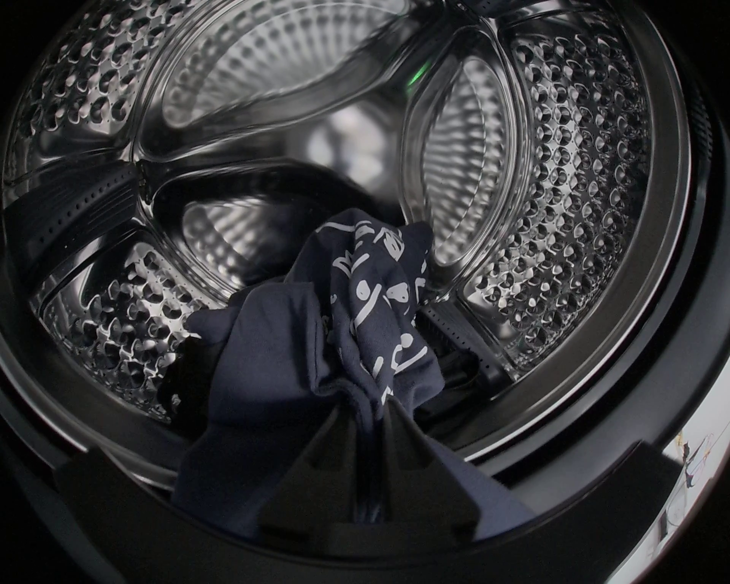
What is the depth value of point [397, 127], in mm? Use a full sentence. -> The range from the camera to point [397, 127] is 144 millimetres.
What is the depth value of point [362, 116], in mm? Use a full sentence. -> The range from the camera to point [362, 116] is 135 millimetres.
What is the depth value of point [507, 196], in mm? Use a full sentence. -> The range from the camera to point [507, 196] is 215 millimetres.
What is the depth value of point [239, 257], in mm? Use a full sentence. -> The range from the camera to point [239, 257] is 223 millimetres.
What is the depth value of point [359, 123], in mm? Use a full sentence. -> The range from the camera to point [359, 123] is 139 millimetres.
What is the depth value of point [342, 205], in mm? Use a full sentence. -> The range from the camera to point [342, 205] is 191 millimetres.
